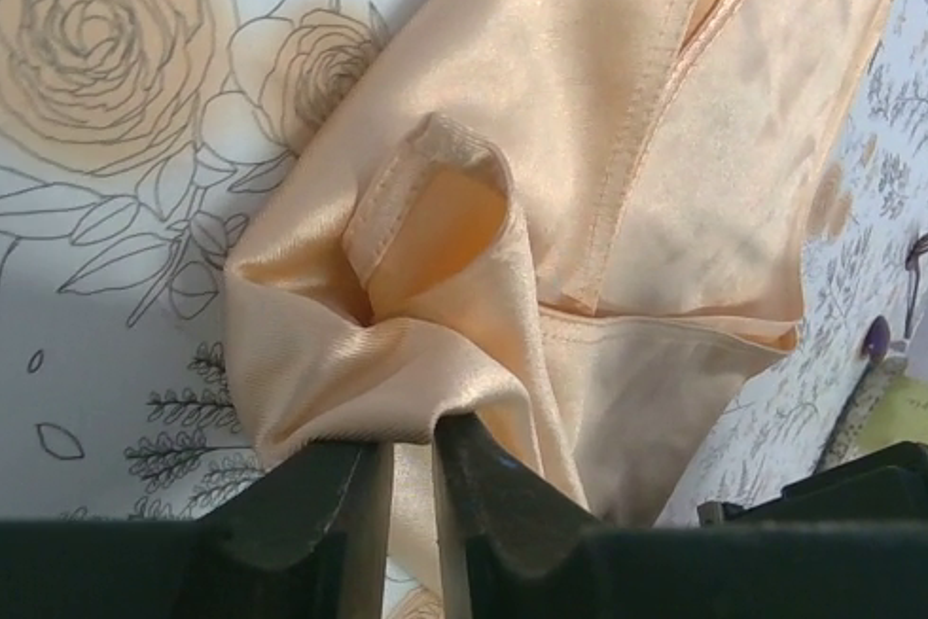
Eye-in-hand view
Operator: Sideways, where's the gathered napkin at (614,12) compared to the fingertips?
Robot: Right 46 mm.
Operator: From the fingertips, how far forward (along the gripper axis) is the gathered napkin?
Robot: 80 mm.
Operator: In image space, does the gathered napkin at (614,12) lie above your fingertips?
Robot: Yes.
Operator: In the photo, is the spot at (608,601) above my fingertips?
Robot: No.
